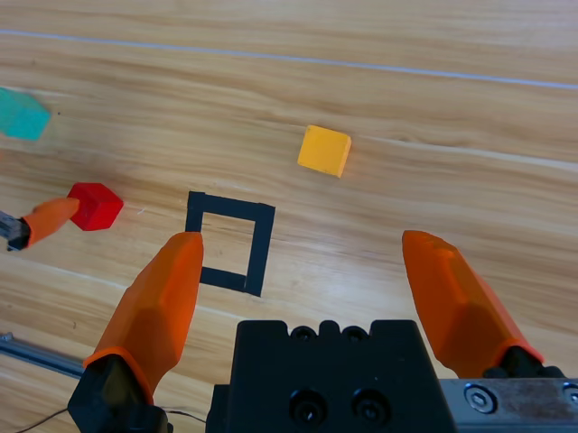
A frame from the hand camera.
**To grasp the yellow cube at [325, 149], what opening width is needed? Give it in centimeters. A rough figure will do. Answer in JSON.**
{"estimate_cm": 4}

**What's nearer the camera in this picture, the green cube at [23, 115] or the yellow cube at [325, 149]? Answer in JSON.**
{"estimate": "yellow cube"}

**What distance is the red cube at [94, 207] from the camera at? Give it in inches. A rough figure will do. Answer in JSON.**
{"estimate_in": 15}

